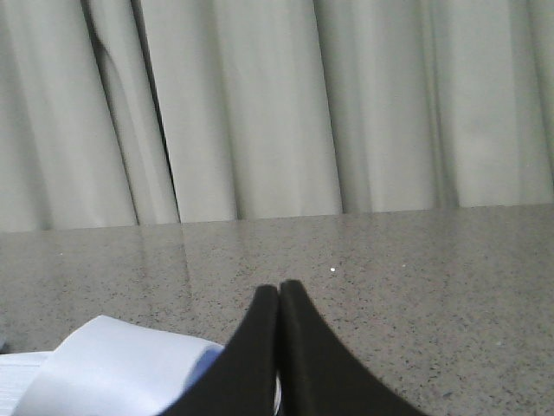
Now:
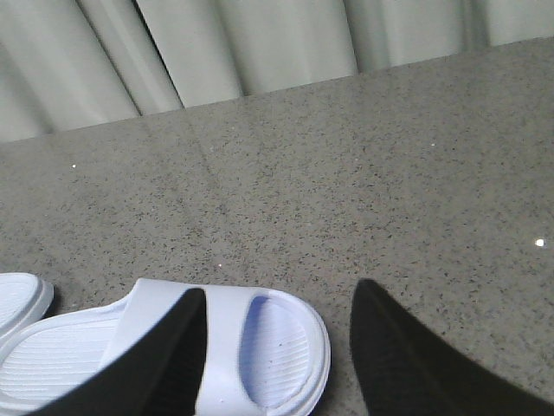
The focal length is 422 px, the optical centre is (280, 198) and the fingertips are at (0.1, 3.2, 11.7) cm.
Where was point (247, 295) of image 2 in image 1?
[200, 346]
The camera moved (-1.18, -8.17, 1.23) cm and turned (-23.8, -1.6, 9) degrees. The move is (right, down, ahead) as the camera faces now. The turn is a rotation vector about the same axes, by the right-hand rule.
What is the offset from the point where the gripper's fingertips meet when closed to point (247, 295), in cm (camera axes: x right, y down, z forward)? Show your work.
Match in image 1: (200, 346)
Lens distortion: small
Corrected for the turn = (200, 346) rotated by (23.8, 1.6, -9) degrees = (226, 174)
Parallax in y = 174 − 295 = -121 px
Pixels from centre = 174 − 198 = -24 px
Depth = (focal length × move down − pixels from centre × move ahead) / parallax = (422 × (-8.17) − (-24) × 1.23) / (-121) = (-3447.74 − (-29.52)) / (-121) = -3418.22 / (-121) = 28.2 cm
Right of the camera = (x − centre x) × depth / focal length = (247 − 280) × 28.2 / 422 = -2.2 cm
Down from the camera = (y − centre y) × depth / focal length = (295 − 198) × 28.2 / 422 = 6.5 cm
From the fingertips = (right, down, depth) − fingertips = (-2.2, 6.5, 28.2) − (0.1, 3.2, 11.7) = (-2.3, 3.3, 16.5) cm
Between the fingers? no
